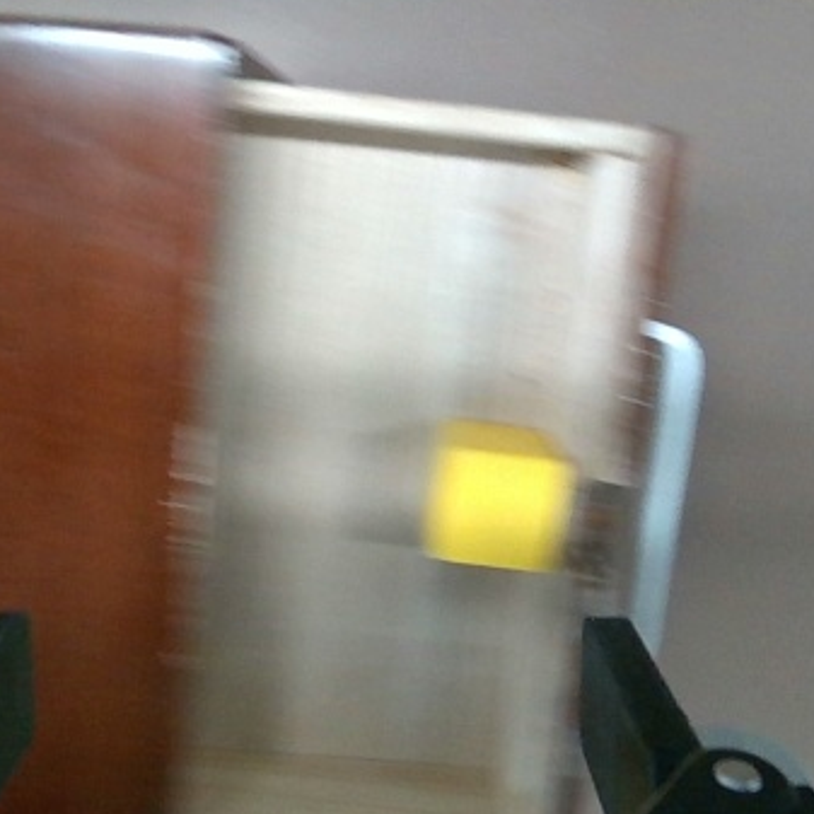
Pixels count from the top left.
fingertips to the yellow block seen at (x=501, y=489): 8.9 in.
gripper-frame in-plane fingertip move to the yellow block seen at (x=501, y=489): Right 2.5 in; down 1.6 in.
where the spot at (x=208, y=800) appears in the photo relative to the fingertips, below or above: Below.
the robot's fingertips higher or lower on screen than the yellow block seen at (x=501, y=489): Lower.
